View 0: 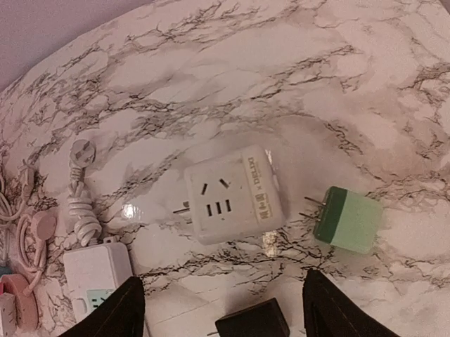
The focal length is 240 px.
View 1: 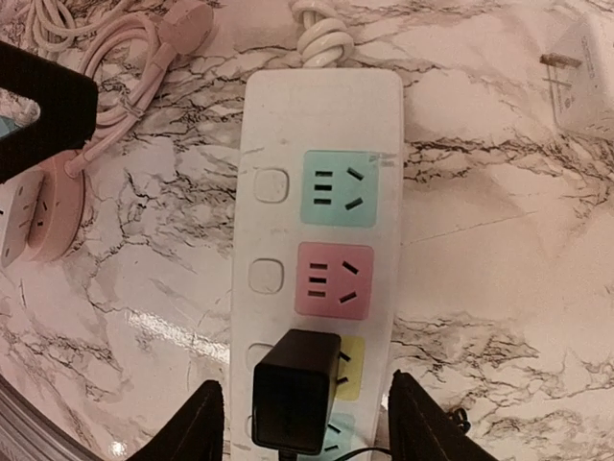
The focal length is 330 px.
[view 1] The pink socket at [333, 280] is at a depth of 147 mm.
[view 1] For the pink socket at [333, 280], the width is 34 mm.
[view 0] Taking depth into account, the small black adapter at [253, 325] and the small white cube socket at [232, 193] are 103 mm apart.
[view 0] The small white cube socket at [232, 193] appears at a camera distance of 150 mm.
